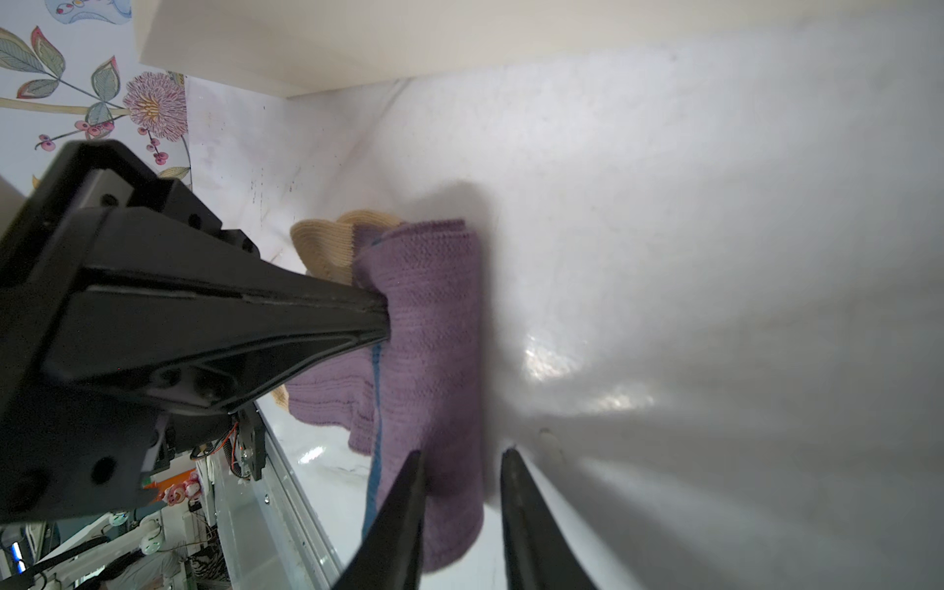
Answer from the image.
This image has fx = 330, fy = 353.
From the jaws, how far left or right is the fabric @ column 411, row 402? Approximately 1.3 cm to the left.
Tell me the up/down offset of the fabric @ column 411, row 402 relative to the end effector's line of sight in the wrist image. Shift 1.5 cm up to line up.
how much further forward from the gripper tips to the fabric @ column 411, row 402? Close to 0.9 cm.
